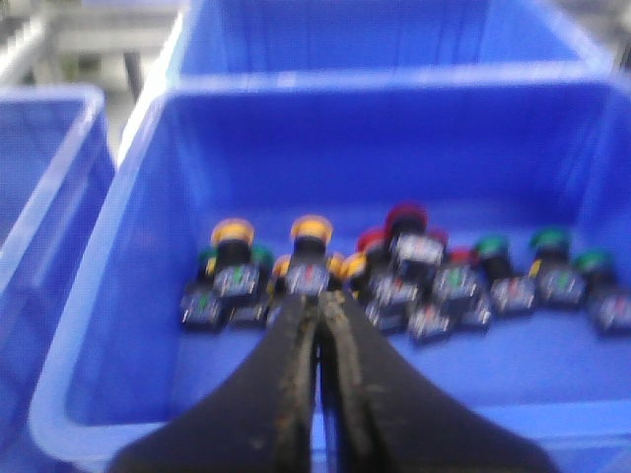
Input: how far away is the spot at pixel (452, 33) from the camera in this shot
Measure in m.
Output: Close to 0.731 m.
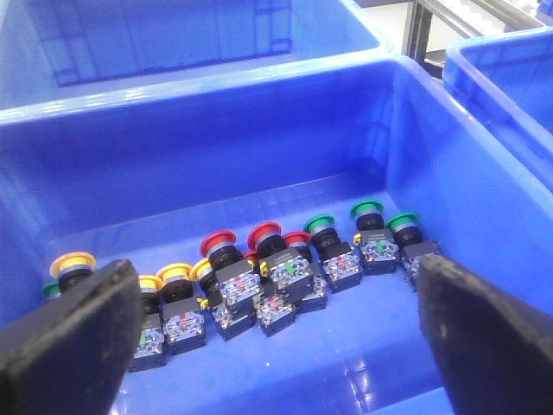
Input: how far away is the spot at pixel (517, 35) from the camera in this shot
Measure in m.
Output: Close to 0.469 m.
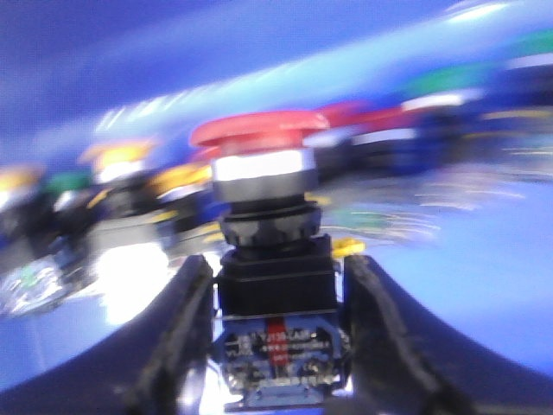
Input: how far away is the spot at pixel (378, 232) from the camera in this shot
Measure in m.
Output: Close to 0.251 m.
